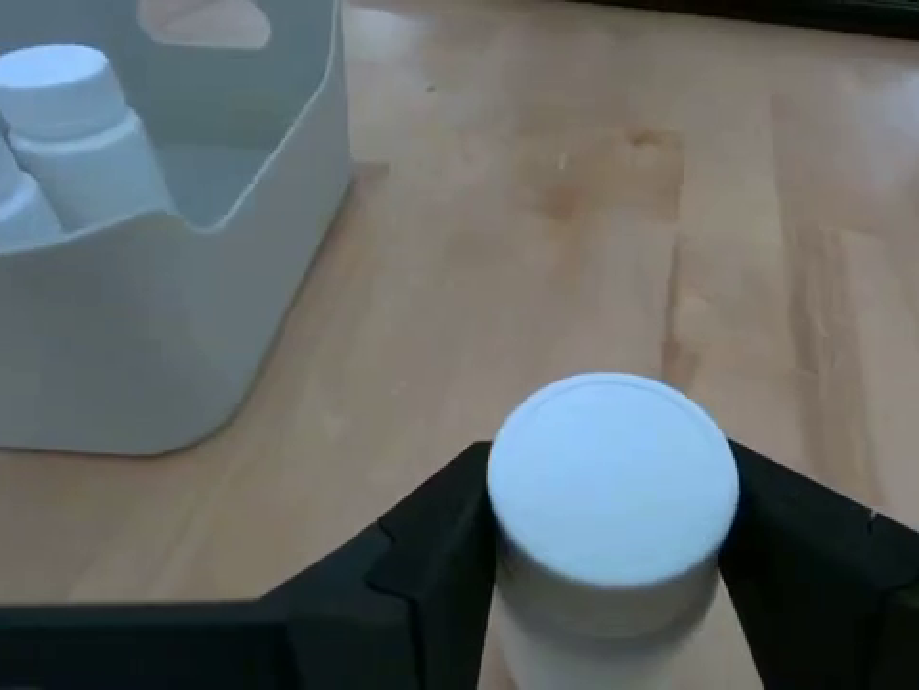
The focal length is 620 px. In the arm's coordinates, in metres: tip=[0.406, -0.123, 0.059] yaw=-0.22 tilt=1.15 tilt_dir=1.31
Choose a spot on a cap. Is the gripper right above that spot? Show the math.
Cap: at (602, 575)
Spot straight below the gripper: (596, 460)
Offset right in the picture ~ -0.005 m
Offset up in the picture ~ -0.030 m
Picture right, in the arm's axes = (cos(yaw), sin(yaw)) = (cos(-0.22), sin(-0.22)) = (0.976, -0.218)
Picture up, in the arm's axes = (-sin(yaw), cos(yaw)) = (0.218, 0.976)
Move = offset right * picture right + offset up * picture up = -0.005 * (0.976, -0.218) + (-0.030) * (0.218, 0.976) = (-0.011, -0.028) m
New position = tip + move = (0.406, -0.123) + (-0.011, -0.028) = (0.395, -0.151) m
Distance to move = sqrt((-0.011)**2 + (-0.028)**2) = 0.030 m
Lined up (within 0.02 m)? 0.030 >= 0.02, so no
